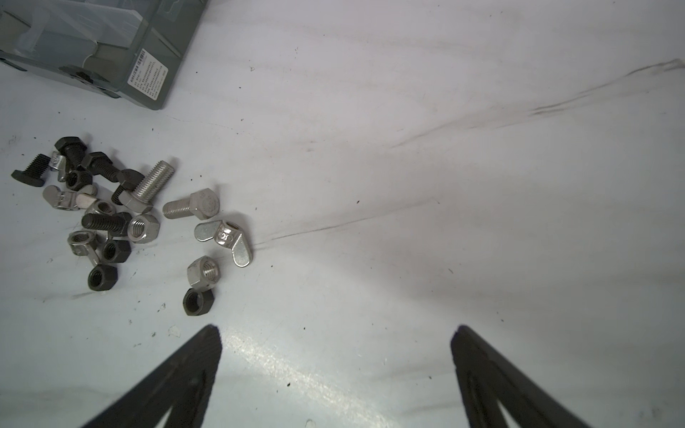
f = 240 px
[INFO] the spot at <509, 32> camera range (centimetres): 19.2
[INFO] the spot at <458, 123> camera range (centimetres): 18.9
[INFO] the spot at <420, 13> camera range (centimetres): 21.4
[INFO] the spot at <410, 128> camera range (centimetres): 19.7
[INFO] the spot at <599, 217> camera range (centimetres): 15.7
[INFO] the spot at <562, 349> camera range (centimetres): 14.9
